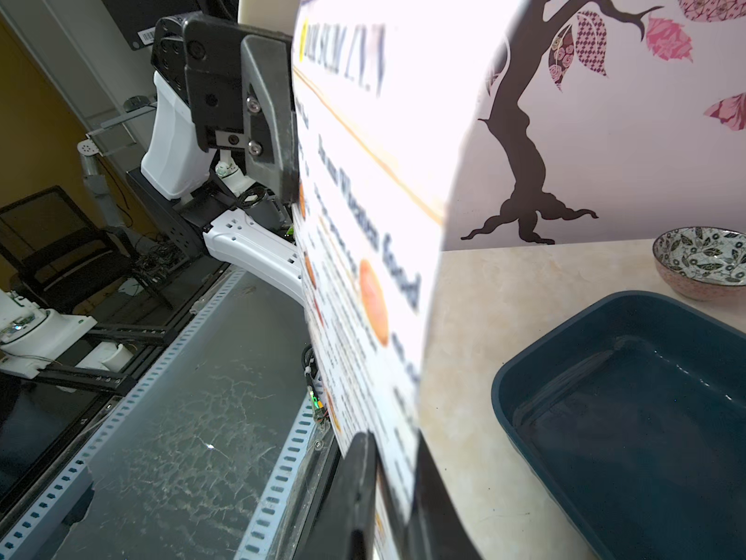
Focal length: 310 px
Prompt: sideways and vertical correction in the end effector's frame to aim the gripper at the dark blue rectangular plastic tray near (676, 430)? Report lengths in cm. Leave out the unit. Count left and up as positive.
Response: -29.3, -19.2

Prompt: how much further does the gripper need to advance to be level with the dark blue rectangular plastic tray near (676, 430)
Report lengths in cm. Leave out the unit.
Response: 15.7

